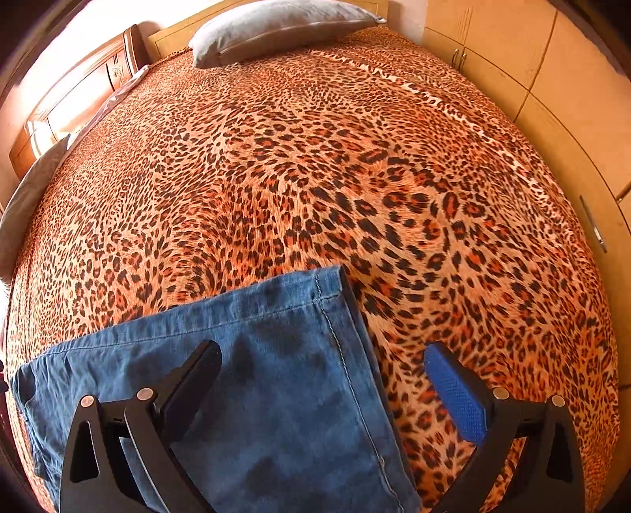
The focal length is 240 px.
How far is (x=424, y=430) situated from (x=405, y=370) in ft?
0.152

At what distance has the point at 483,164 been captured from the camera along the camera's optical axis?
221 mm

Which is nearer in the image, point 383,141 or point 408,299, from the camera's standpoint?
point 408,299

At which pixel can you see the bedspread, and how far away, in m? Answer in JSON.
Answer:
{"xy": [316, 157], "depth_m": 0.223}

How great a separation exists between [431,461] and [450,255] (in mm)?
156

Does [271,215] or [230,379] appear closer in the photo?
[230,379]

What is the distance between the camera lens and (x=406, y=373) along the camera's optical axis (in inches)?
5.56

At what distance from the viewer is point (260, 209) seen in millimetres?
201

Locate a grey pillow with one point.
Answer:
[275, 27]

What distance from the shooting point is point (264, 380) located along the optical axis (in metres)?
0.135

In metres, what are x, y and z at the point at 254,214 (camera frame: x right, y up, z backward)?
(-0.057, 0.048, -0.199)

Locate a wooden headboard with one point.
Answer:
[78,99]

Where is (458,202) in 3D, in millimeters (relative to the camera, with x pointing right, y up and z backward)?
(129, 64, -196)

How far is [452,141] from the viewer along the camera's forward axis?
0.237 meters

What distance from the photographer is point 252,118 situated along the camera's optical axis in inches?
10.32

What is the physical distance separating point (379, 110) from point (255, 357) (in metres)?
0.311

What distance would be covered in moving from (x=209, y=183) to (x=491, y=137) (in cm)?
37.1

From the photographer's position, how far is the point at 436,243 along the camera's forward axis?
180 millimetres

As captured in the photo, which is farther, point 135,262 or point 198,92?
point 198,92

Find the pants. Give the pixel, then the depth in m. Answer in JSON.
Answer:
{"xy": [256, 374], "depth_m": 0.136}

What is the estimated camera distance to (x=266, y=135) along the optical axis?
245 millimetres
